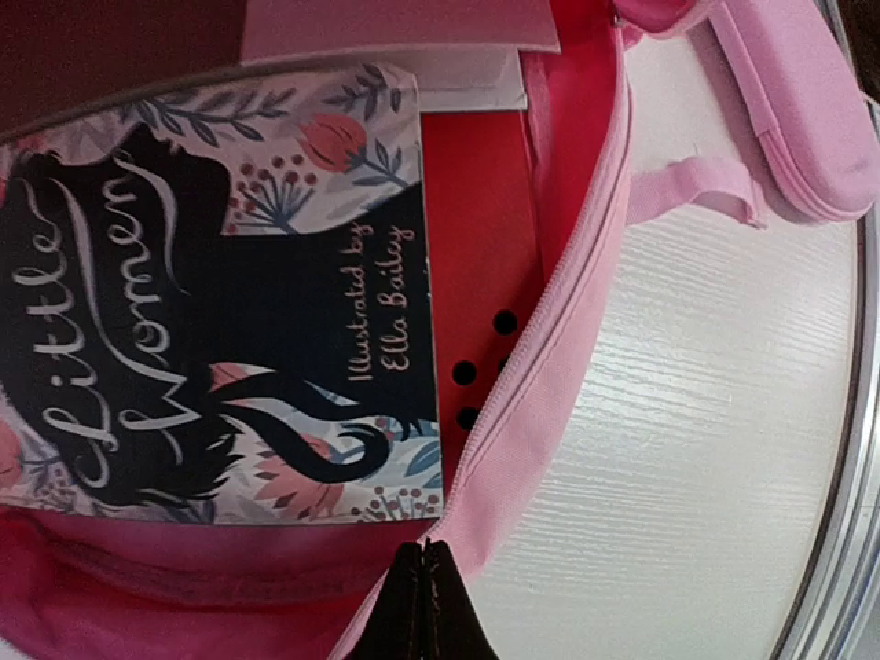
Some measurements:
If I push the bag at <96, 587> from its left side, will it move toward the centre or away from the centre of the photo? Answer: toward the centre
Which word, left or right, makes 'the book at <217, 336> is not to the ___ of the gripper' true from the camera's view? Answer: right
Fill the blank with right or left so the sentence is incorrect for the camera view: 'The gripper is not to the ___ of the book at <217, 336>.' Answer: right
